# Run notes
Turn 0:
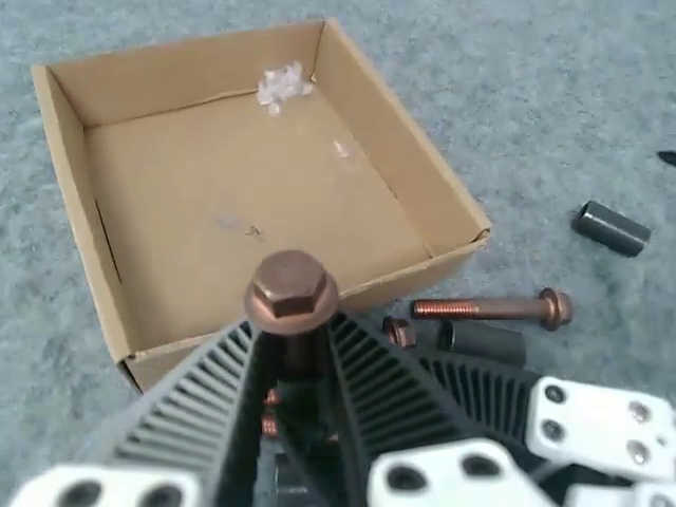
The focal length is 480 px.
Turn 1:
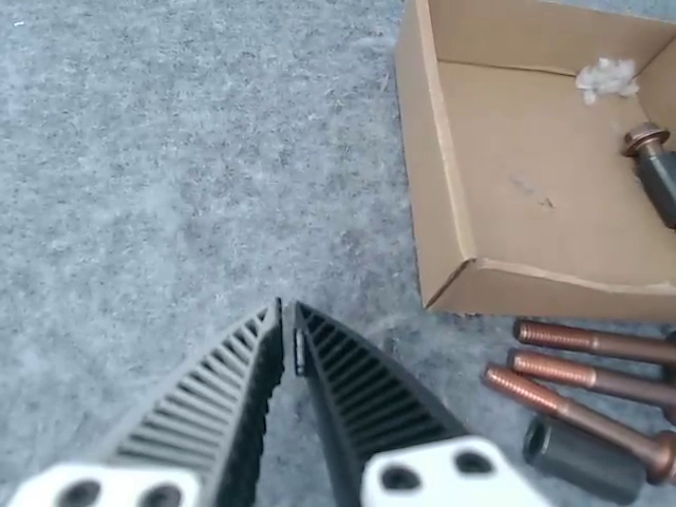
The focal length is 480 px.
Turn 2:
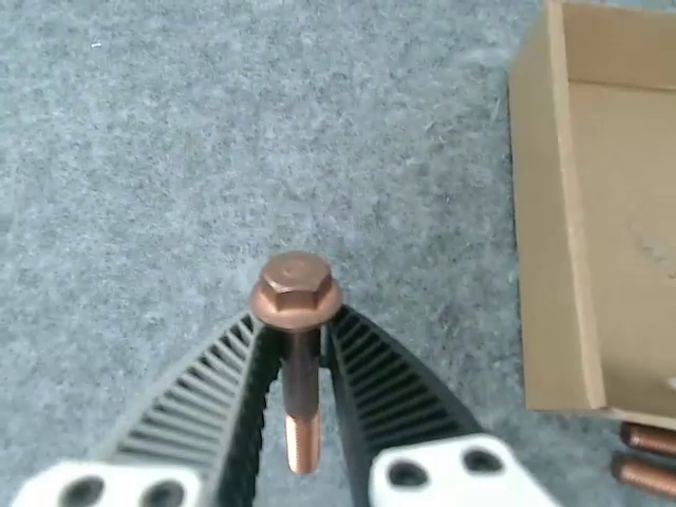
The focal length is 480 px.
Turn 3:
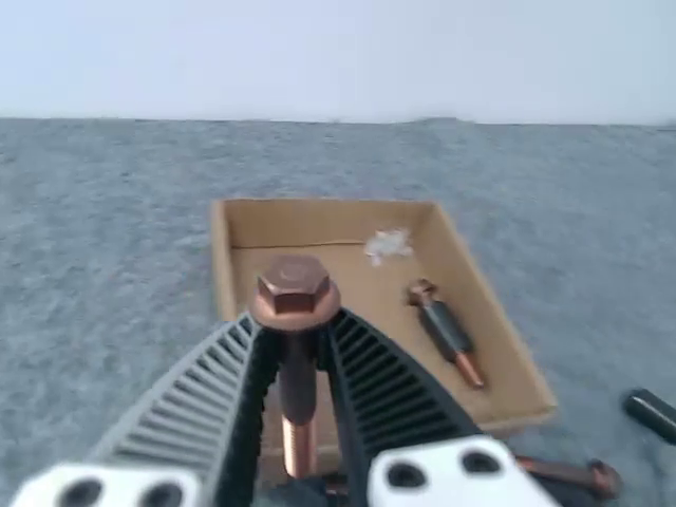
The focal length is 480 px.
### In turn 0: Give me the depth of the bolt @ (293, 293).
Somewhere near 4.0 inches.

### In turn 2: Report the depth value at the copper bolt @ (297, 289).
Estimated at 4.2 inches.

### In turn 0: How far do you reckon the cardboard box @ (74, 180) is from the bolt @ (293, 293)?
About 5.3 inches.

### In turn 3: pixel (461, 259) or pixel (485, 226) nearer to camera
Pixel (461, 259) is closer to the camera.

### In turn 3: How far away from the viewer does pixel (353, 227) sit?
Around 12.9 inches.

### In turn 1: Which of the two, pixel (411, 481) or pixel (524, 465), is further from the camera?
Pixel (524, 465) is the farther one.

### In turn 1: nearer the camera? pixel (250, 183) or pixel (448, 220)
Pixel (448, 220) sits closer.

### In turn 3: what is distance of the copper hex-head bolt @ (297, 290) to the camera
Roughly 4.2 inches from the viewpoint.

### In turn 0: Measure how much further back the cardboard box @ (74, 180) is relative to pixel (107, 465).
4.5 inches more distance.

